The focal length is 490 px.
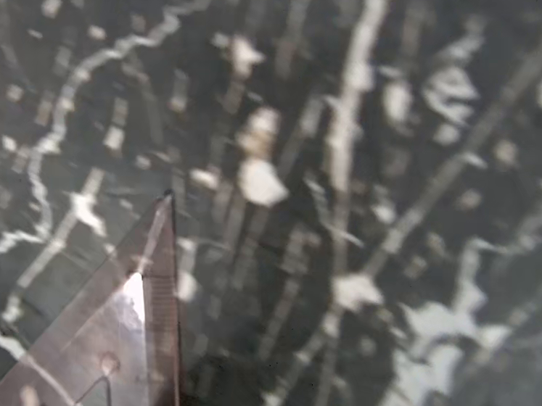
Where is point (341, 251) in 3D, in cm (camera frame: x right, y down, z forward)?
(1.1, 0.7, 8.5)

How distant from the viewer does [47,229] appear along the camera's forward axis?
0.275ft

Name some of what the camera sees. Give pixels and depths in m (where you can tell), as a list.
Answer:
- dark marbled table (470, 136): 0.081 m
- clear set square (70, 390)

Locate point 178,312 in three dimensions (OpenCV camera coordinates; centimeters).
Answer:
(-1.7, 1.9, 8.7)

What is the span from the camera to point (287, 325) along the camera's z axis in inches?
3.44

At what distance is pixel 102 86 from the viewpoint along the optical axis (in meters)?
0.079

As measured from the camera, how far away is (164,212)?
3.28 inches

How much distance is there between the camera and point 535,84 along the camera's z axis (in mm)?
80

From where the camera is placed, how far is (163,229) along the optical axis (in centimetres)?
8.4

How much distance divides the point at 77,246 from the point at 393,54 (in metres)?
0.060

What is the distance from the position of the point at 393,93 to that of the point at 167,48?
0.118 feet

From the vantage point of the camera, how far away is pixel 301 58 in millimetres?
79

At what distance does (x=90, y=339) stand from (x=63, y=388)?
0.012m

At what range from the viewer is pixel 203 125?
81 mm
